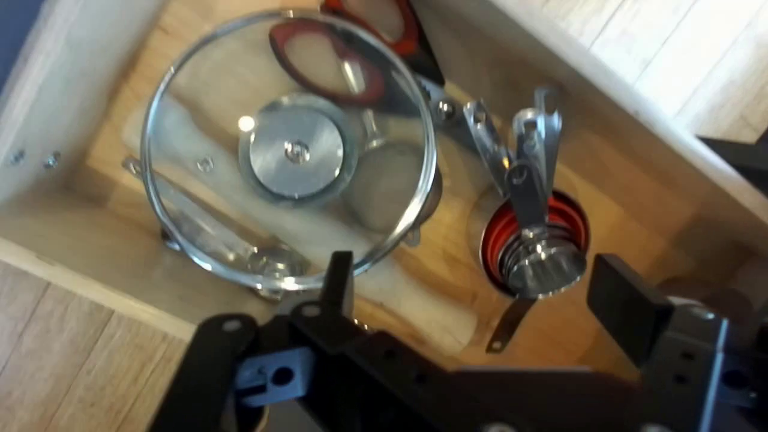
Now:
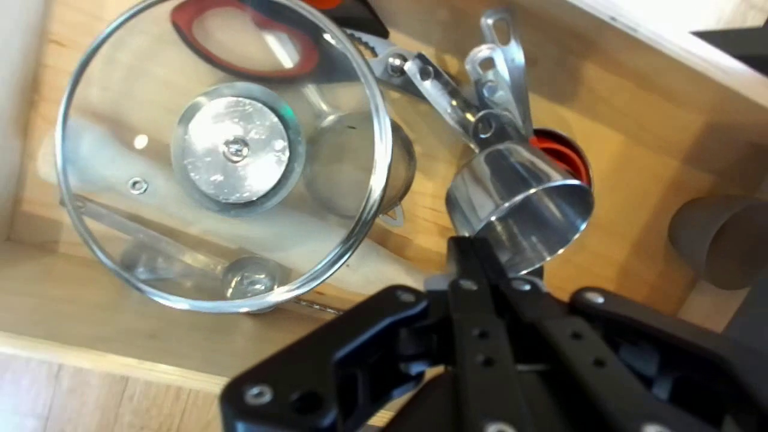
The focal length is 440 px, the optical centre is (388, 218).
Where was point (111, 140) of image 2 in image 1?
[189, 121]
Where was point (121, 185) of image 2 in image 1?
[189, 160]
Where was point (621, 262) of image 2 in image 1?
hidden
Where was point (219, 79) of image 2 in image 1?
[292, 89]
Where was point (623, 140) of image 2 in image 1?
[622, 214]
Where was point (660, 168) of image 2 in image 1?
[650, 245]
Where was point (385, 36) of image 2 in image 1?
[441, 84]
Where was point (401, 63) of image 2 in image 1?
[449, 109]
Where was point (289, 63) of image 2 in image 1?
[356, 89]
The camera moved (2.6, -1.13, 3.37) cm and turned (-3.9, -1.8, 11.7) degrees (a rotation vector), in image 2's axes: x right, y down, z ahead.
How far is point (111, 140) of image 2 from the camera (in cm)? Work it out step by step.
Same point in image 1: (189, 121)
Lens distortion: small
Corrected for the turn = (189, 121) rotated by (3.9, 1.8, -11.7) degrees = (184, 132)
Disparity in x = 184 - 111 = 73 px
Pixels from centre = 184 - 388 = -204 px
Depth = (focal length * move right - pixels from centre * move ahead) / disparity = (440 * 2.6 - (-204) * 3.37) / 73 = (1144 - (-687.48)) / 73 = 1831.48 / 73 = 25.1 cm
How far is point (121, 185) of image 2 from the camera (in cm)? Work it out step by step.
Same point in image 1: (189, 160)
Lens distortion: small
Corrected for the turn = (189, 160) rotated by (3.9, 1.8, -11.7) degrees = (193, 171)
Disparity in x = 193 - 121 = 72 px
Pixels from centre = 193 - 388 = -195 px
Depth = (focal length * move right - pixels from centre * move ahead) / disparity = (440 * 2.6 - (-195) * 3.37) / 72 = (1144 - (-657.15)) / 72 = 1801.15 / 72 = 25.0 cm
